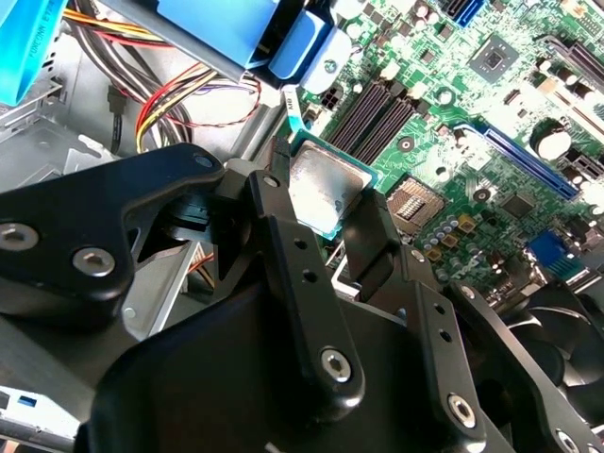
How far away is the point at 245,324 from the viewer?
0.072 meters

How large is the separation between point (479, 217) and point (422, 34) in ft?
0.481

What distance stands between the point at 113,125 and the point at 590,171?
338 millimetres

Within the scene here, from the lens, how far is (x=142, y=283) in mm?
220

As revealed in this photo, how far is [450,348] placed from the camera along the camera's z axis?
86mm

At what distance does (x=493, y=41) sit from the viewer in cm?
21.7

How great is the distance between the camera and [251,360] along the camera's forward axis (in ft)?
0.218

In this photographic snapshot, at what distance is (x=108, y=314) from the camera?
65 millimetres

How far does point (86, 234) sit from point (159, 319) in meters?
0.148

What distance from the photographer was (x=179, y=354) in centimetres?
6.1

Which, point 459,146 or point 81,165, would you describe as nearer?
point 81,165

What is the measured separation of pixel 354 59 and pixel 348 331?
0.196 m

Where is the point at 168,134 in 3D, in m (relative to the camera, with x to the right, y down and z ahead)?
(-0.082, -0.056, 0.230)

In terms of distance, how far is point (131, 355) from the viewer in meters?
0.060

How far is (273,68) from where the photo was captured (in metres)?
0.096

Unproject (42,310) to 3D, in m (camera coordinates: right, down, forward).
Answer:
(-0.042, 0.014, 0.060)

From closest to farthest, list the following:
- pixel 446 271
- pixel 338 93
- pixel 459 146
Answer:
1. pixel 338 93
2. pixel 459 146
3. pixel 446 271

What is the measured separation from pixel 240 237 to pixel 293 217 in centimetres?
1.9

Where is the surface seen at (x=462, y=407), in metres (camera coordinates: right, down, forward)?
(0.032, 0.036, 0.072)

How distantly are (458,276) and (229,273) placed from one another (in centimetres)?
27.8

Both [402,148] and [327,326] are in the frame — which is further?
[402,148]

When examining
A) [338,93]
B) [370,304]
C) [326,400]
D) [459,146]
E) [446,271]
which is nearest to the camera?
[326,400]

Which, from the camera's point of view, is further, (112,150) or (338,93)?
(112,150)
